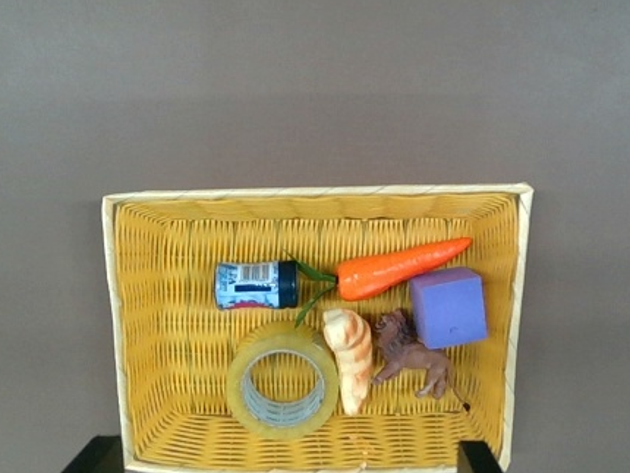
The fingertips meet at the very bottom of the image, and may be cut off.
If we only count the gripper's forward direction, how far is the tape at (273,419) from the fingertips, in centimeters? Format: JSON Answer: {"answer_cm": 39.4}
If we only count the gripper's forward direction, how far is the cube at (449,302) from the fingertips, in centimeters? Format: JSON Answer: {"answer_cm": 36.8}
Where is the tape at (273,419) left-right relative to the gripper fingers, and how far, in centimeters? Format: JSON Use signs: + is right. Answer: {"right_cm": -4.6}
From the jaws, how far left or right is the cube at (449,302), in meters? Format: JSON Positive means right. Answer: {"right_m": 0.124}
